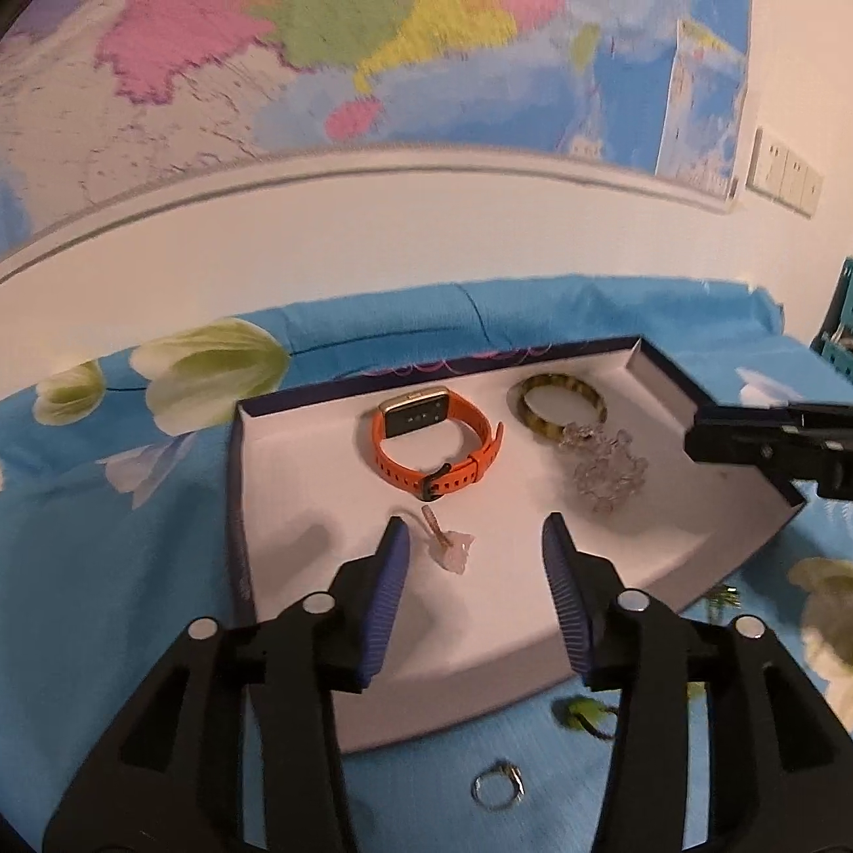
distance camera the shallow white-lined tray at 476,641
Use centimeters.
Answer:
Somewhere near 15.2 cm.
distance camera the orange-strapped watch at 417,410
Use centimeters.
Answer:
Somewhere near 22.7 cm.
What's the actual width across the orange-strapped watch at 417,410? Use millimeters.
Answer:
Somewhere near 67 mm.
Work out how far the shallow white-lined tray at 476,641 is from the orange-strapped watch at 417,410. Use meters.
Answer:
approx 0.128 m
